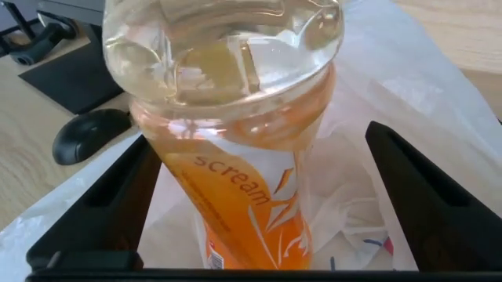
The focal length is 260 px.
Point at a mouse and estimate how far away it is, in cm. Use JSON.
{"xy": [98, 125], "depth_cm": 28.1}
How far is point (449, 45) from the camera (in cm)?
33.0
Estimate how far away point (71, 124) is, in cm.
27.9
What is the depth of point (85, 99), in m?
0.358
